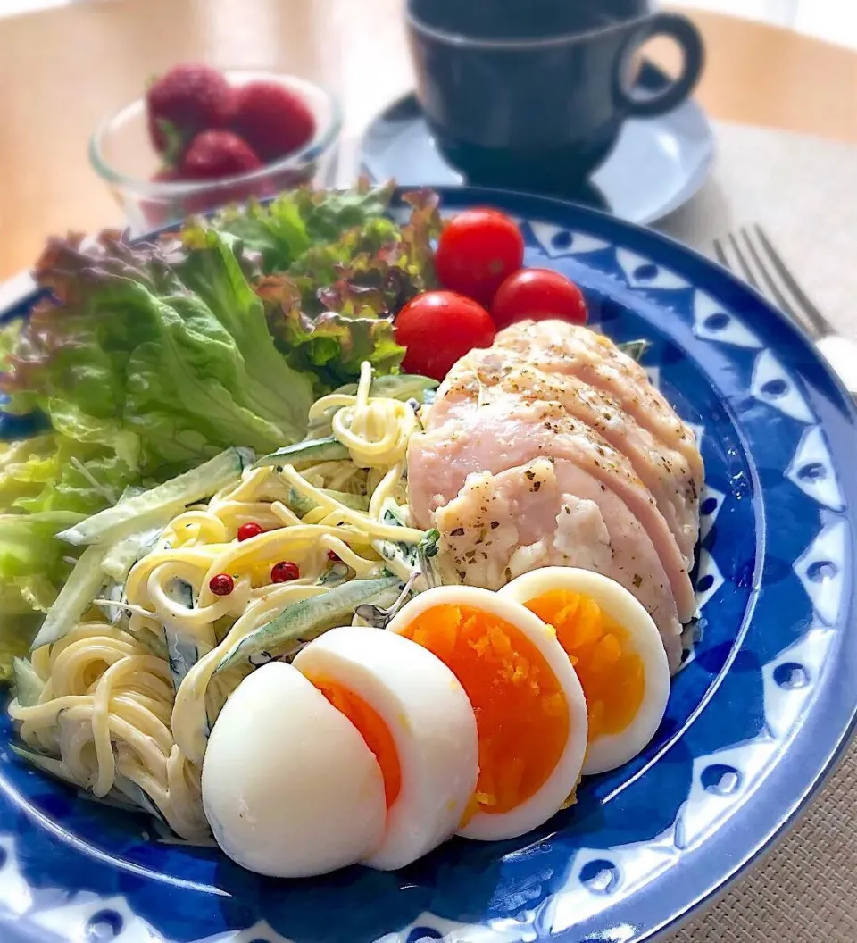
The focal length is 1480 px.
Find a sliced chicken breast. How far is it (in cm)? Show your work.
Position in the image: (561, 471)
Opposite edges: (439, 388), (691, 561)
Apparent span = √((691 - 439)² + (561 - 388)²) = 306 px
Actual span ≈ 7.2 cm
Distance = focal length · actual span / apparent span = 1480 · 7.2 / 306 = 34.8 cm
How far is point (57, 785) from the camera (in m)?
0.34
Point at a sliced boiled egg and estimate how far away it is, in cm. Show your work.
Position in the image: (506, 704)
Opposite edges: (465, 587), (546, 819)
Apparent span = √((546 - 465)² + (819 - 587)²) = 246 px
Actual span ≈ 5.2 cm
Distance = focal length · actual span / apparent span = 1480 · 5.2 / 246 = 31.3 cm
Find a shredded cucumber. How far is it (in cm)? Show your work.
Position in the image: (160, 500)
Opposite edges: (67, 541), (253, 456)
Apparent span = √((253 - 67)² + (541 - 456)²) = 205 px
Actual span ≈ 5.1 cm
Distance = focal length · actual span / apparent span = 1480 · 5.1 / 205 = 36.8 cm
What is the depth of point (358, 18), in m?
0.66
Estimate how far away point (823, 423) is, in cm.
36.9
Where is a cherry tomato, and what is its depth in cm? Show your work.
Position in the image: (537, 298)
Opposite edges: (494, 299), (583, 298)
Apparent span = √((583 - 494)² + (299 - 298)²) = 89 px
Actual span ≈ 2.5 cm
Distance = focal length · actual span / apparent span = 1480 · 2.5 / 89 = 41.6 cm
